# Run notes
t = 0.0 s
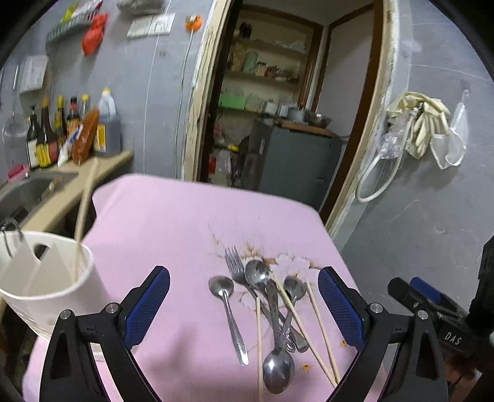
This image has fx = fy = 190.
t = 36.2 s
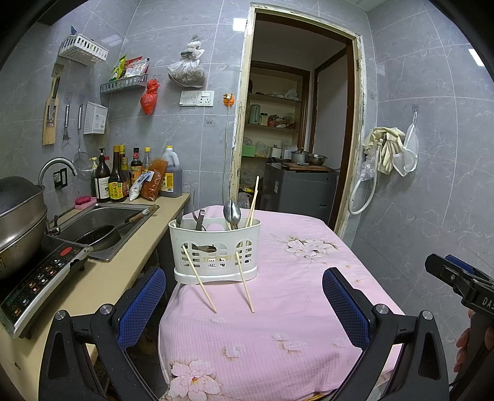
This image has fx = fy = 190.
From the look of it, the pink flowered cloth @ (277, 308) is thirteen inches from the camera.
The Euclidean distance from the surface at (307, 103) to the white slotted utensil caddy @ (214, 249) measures eighty-seven inches.
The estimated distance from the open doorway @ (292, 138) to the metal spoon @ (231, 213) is eighty-one inches.
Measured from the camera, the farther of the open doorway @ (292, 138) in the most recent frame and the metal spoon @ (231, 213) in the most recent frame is the open doorway.
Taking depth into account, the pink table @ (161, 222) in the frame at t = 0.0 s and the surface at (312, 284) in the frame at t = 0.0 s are eleven inches apart.
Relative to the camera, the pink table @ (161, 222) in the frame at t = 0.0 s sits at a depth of thirteen inches.
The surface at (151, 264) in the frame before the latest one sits ten inches from the camera.
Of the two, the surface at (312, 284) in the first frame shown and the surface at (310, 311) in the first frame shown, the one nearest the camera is the surface at (310, 311) in the first frame shown.
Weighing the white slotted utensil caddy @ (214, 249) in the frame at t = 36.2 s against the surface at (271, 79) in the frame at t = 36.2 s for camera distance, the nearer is the white slotted utensil caddy @ (214, 249) in the frame at t = 36.2 s.
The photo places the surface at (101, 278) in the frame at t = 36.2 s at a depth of twelve inches.
